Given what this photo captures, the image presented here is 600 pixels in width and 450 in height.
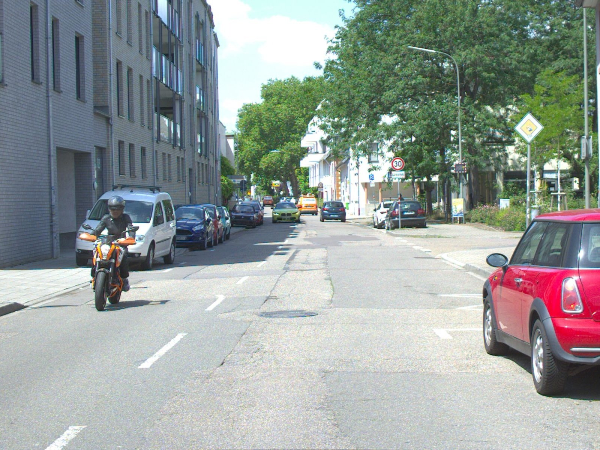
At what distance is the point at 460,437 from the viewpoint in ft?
27.4

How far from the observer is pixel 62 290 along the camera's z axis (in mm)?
23449

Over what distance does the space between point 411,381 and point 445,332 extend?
3.89m

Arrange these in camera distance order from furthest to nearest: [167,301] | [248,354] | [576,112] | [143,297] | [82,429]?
[576,112] → [143,297] → [167,301] → [248,354] → [82,429]

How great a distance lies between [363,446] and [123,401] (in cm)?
268

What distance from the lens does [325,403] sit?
9.65 m

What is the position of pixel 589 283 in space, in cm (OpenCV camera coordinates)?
(216, 43, 958)

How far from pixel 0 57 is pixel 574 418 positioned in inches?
828

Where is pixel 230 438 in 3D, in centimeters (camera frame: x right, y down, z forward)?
(-44, 135, 818)

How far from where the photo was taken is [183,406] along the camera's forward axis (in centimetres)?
958

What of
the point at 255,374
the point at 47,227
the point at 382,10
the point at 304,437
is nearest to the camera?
the point at 304,437

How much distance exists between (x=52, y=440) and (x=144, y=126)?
1631 inches

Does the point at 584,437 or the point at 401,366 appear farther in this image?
the point at 401,366

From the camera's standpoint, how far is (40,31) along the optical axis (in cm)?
3175

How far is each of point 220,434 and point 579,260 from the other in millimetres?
3131

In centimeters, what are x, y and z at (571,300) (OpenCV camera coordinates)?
(203, 56, 961)

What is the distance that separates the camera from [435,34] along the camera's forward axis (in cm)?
6603

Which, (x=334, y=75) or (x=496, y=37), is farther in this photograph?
(x=334, y=75)

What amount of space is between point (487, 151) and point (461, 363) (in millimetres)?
60390

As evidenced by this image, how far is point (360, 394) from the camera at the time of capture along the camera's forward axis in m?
10.1

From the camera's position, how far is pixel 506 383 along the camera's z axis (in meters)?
10.8

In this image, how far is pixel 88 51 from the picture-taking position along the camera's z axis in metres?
39.3

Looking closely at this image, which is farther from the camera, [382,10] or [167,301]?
[382,10]
